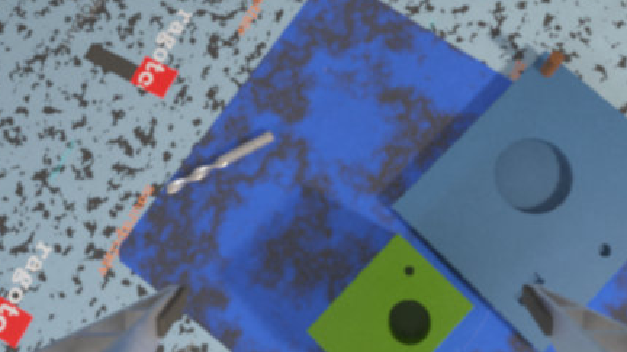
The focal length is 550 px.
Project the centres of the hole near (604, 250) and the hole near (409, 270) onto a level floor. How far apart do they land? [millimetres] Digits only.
124
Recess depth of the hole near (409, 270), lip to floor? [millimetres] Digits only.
7
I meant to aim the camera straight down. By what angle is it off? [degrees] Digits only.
13
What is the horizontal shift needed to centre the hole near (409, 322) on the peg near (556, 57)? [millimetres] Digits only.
187
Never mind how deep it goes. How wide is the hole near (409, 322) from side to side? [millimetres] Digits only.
24
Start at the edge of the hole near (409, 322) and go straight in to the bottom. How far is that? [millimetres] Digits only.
28
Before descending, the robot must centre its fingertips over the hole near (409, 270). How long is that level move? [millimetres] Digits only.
14
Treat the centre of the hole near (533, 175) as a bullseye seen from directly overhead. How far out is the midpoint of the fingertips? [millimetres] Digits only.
115
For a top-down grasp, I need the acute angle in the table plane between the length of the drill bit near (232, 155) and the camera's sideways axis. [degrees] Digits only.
26
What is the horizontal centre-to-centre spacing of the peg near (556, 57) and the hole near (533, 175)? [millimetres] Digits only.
74
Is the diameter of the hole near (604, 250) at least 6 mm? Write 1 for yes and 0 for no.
1
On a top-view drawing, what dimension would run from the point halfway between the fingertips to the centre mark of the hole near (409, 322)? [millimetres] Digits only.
28
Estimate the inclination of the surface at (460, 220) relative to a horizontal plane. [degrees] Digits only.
0
